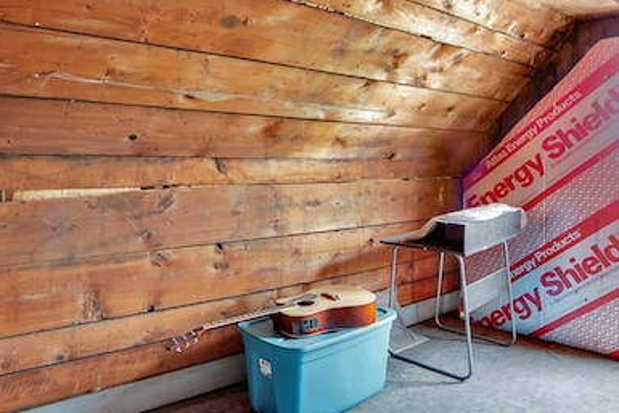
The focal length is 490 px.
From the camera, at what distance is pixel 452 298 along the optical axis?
3.52 metres

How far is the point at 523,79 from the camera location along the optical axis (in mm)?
2968

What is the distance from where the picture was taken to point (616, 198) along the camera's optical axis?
8.94ft

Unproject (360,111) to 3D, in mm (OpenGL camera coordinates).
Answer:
(249, 468, -2415)

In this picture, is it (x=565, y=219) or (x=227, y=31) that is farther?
(x=565, y=219)

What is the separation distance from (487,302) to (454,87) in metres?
1.43

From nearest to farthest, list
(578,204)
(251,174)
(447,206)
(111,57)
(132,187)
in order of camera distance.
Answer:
(111,57), (132,187), (251,174), (578,204), (447,206)

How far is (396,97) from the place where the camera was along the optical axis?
2.45m

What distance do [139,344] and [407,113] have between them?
1726 mm

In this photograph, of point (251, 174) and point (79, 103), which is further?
point (251, 174)

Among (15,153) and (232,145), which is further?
(232,145)

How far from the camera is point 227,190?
2277 millimetres

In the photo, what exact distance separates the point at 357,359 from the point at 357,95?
3.87 ft

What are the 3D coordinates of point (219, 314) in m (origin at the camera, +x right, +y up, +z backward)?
(-0.43, -0.50, -2.33)

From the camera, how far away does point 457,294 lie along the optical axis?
3.54 metres

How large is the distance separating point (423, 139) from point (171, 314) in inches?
68.3

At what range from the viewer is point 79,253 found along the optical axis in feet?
6.21

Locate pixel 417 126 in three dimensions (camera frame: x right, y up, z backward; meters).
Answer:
(0.60, 0.46, -2.78)

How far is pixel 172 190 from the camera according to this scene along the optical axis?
210 centimetres

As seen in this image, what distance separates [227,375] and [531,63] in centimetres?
237

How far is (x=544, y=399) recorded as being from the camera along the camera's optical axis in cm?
230

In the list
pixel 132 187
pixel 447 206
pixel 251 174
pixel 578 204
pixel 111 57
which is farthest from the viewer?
pixel 447 206

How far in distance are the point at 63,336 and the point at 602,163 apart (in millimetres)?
2788
